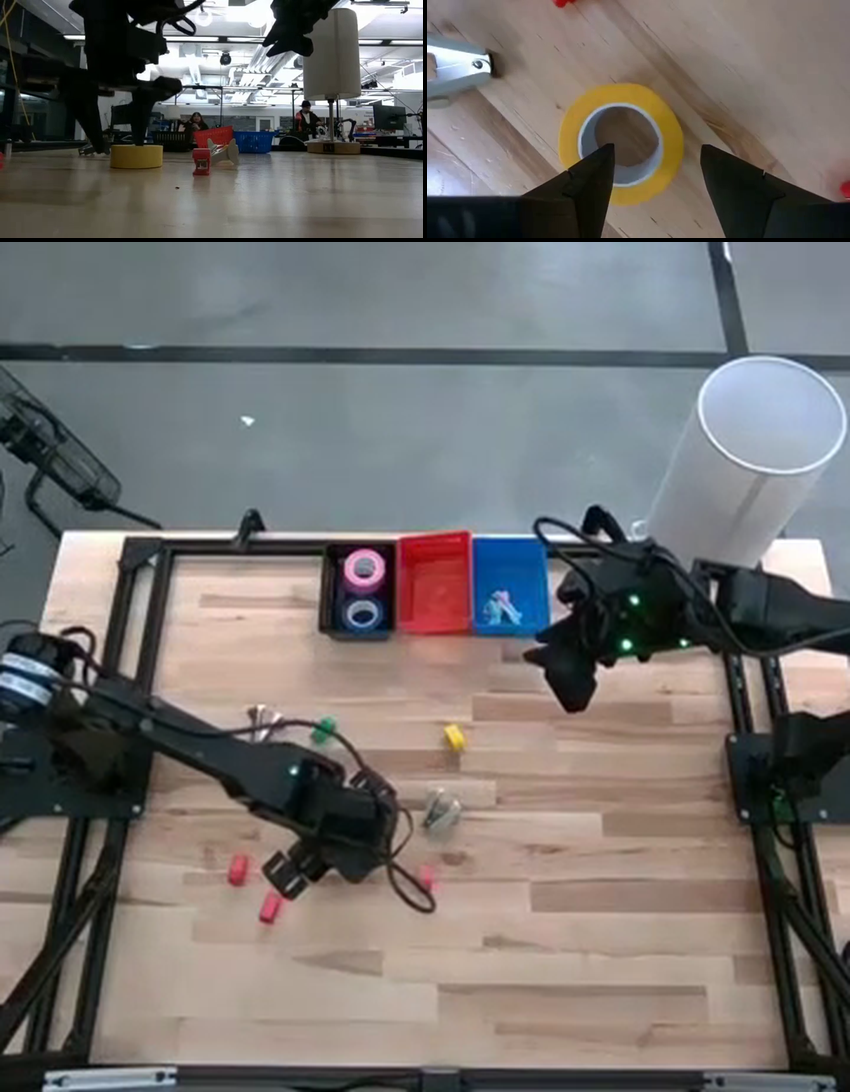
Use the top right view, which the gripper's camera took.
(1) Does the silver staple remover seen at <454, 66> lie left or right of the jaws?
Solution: left
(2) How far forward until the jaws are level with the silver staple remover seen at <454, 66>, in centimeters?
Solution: 2.4 centimeters
